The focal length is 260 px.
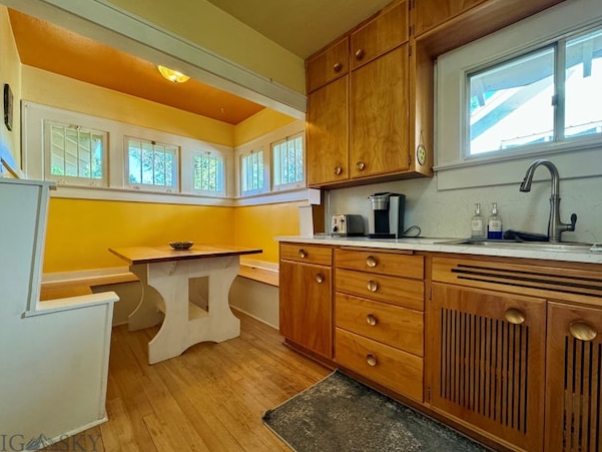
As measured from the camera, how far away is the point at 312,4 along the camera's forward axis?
172 cm

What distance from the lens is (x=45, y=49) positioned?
85.3 inches

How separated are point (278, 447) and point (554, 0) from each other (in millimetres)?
2553

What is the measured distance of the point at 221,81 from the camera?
1815 mm

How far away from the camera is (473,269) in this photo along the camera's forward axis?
1.13 meters

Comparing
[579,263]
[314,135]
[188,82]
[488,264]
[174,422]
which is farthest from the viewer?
[188,82]

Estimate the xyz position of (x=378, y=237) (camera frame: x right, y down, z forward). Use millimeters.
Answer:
(552, 81, 1834)

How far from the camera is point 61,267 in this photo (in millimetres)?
2543

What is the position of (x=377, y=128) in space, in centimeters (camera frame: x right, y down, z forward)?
(53, -67, 178)

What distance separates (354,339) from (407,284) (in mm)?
518

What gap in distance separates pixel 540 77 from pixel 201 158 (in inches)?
136

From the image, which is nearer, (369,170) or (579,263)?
(579,263)

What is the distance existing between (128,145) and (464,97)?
10.8ft

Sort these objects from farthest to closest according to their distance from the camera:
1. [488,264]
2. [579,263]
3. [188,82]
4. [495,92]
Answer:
[188,82], [495,92], [488,264], [579,263]

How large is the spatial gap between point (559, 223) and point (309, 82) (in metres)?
1.99

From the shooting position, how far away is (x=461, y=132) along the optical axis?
5.42ft

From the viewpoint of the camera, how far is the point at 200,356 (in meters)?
1.98

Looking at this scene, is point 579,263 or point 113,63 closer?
point 579,263

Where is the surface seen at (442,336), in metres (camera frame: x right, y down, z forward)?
(0.67, 0.53, 1.22)

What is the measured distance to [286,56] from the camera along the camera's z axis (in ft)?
7.08

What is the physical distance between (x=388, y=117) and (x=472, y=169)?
2.04 ft

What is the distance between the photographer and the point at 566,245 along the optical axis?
47.9 inches

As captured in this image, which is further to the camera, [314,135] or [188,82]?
[188,82]
